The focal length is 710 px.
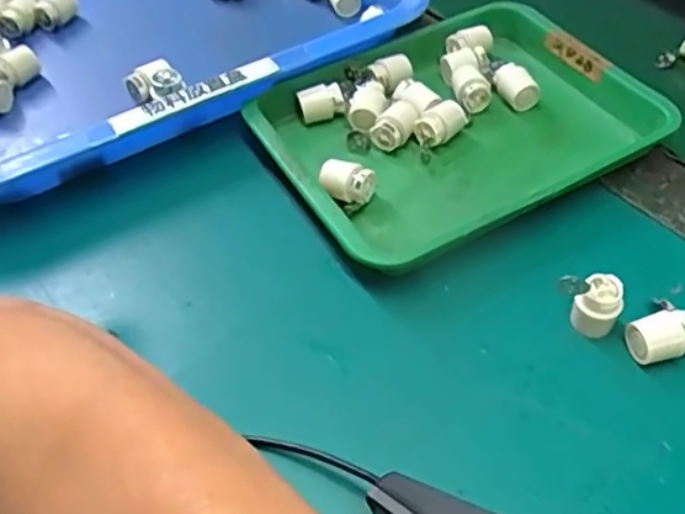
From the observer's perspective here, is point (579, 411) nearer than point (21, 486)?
No

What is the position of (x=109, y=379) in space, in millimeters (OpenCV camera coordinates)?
(-80, 42, 249)

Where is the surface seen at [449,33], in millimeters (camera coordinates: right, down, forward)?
(72, -150, 472)

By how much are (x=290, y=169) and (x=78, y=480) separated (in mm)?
200

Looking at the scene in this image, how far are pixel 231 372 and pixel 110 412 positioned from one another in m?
0.10

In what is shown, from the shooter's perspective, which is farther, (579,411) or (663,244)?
(663,244)

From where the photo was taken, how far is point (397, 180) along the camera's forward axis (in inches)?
15.85

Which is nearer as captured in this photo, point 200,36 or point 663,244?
point 663,244

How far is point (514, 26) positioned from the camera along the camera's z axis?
1.596 ft

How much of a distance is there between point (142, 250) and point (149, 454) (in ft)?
0.57

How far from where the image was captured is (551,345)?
0.33 metres

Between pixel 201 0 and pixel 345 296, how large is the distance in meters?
0.31

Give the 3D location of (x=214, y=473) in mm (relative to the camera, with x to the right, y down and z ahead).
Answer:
(-41, 69, 230)

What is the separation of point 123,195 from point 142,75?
0.08 metres

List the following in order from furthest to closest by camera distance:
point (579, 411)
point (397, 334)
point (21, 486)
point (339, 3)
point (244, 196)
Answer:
1. point (339, 3)
2. point (244, 196)
3. point (397, 334)
4. point (579, 411)
5. point (21, 486)

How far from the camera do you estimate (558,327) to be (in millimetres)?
336

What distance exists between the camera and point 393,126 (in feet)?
1.33

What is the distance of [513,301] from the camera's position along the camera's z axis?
0.35m

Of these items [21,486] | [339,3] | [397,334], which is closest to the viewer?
[21,486]

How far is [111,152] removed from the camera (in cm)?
40.4

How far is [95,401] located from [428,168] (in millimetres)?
234

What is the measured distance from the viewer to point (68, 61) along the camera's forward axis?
0.52 m

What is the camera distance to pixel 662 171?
1.321 feet
